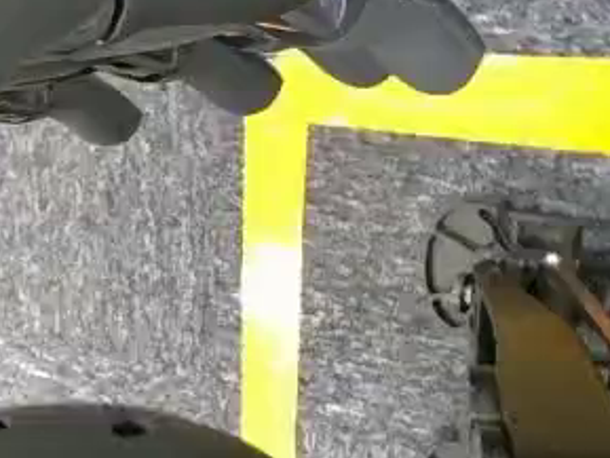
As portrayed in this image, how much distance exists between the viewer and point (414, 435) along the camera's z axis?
769mm

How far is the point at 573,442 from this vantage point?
0.341 meters

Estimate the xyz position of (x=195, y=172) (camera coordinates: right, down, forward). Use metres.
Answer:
(-0.104, -0.052, 0.848)

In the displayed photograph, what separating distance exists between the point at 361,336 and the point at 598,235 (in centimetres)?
22.2

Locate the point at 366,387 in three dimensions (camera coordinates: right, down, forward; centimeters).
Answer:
(5.2, 13.9, 78.6)

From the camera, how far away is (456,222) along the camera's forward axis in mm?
696

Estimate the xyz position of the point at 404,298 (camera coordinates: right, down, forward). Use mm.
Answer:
(80, 58, 747)

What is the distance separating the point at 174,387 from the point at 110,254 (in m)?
0.153

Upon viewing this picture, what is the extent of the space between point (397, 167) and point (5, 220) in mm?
505

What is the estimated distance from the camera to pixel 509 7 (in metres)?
0.656

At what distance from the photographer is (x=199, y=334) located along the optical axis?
0.887 meters

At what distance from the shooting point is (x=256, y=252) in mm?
820

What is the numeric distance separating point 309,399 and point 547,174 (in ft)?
0.993

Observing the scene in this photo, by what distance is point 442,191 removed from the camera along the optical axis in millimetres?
711

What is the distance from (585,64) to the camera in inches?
25.02

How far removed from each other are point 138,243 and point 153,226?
28mm

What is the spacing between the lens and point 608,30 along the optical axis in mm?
623
